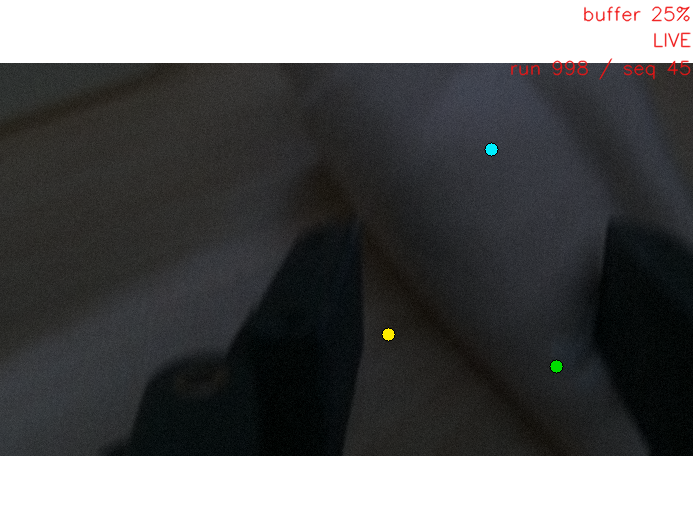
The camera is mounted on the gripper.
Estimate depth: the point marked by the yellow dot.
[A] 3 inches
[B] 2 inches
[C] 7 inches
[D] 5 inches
[D] 5 inches
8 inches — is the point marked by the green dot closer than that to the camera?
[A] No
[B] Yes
[B] Yes
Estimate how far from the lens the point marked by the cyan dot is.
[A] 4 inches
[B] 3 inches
[A] 4 inches
